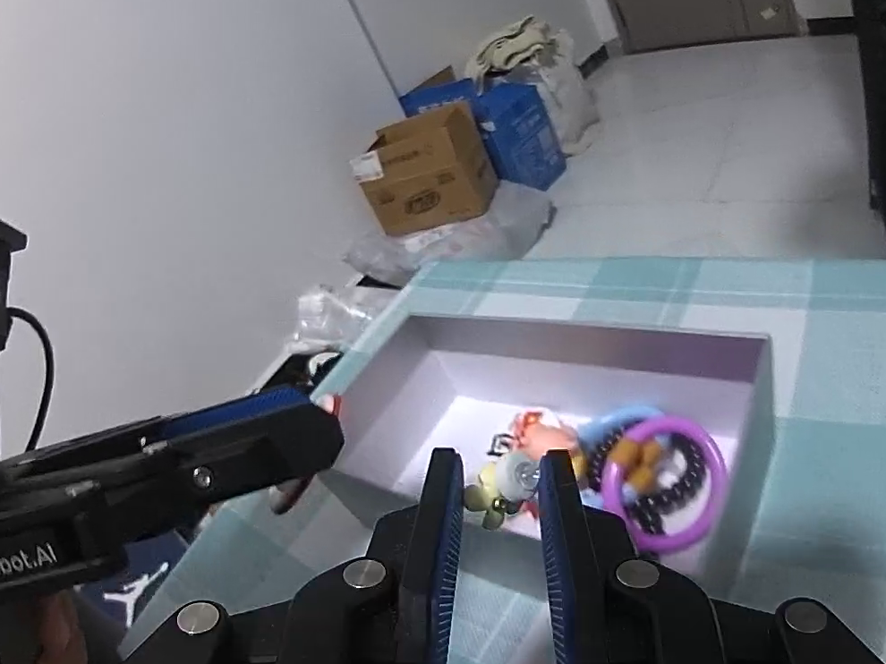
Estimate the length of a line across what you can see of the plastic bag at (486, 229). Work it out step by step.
Real size ≈ 46.2 cm
Opposite edges: (368, 275), (551, 204)
Apparent size = √((551 − 368)² + (275 − 204)²) = 196 px
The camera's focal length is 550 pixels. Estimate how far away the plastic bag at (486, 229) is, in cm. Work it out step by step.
Distance from the camera = focal length × real size / apparent size = 550 × 46.2 / 196 = 129.6 cm
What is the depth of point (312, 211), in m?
1.198
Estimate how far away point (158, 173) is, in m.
0.893
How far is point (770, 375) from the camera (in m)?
0.181
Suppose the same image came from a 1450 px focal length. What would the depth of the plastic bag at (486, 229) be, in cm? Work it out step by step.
Distance from the camera = focal length × real size / apparent size = 1450 × 46.2 / 196 = 341.8 cm
